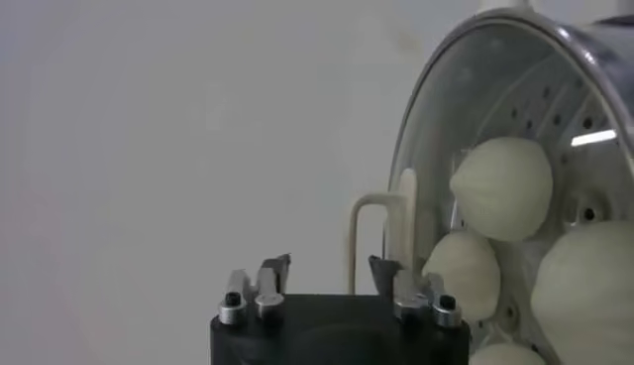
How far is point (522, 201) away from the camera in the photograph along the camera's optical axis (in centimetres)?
22.4

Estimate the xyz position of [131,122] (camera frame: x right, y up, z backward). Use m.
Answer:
(-0.325, 0.106, -0.561)

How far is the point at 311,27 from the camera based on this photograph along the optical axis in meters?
0.583

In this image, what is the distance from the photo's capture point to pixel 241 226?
0.546m

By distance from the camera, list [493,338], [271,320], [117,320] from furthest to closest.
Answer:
[117,320]
[493,338]
[271,320]

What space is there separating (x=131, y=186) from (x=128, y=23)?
294 mm

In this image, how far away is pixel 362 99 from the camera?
572 millimetres

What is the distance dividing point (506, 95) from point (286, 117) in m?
0.371

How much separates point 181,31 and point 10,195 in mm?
405

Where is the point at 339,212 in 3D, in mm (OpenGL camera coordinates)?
(35, -49, -552)

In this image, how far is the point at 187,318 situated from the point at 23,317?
26.9 cm

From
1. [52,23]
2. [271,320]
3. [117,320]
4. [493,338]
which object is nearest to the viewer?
[271,320]

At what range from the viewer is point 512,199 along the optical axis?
225 millimetres

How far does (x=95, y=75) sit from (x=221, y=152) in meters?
0.263

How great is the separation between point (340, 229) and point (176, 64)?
0.406 metres

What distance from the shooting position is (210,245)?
0.542 m

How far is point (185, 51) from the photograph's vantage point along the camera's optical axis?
575 mm

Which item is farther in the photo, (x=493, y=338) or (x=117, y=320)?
(x=117, y=320)

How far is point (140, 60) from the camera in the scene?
571 millimetres

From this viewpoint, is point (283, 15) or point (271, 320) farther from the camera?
point (283, 15)

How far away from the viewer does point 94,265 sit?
21.14 inches

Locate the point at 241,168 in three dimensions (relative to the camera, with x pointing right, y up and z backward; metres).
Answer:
(-0.132, 0.027, -0.557)

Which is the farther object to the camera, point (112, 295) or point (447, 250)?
point (112, 295)
